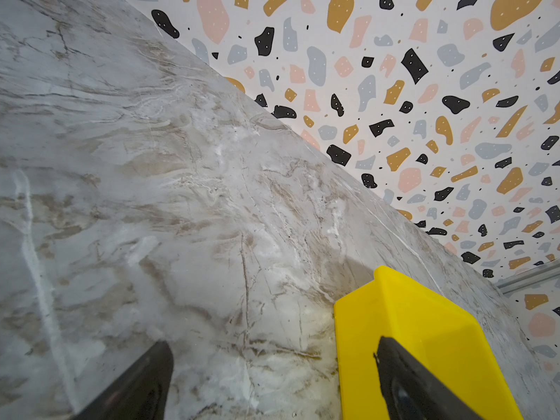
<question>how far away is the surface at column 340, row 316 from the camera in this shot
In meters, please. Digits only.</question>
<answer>0.24</answer>
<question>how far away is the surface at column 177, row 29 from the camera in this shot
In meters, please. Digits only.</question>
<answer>0.39</answer>
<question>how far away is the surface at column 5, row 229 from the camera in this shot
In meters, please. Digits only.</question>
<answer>0.14</answer>
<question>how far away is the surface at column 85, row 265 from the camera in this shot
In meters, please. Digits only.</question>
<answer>0.15</answer>
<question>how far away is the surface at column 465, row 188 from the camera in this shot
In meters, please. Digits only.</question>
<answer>0.55</answer>
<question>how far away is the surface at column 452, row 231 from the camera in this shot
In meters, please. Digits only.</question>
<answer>0.63</answer>
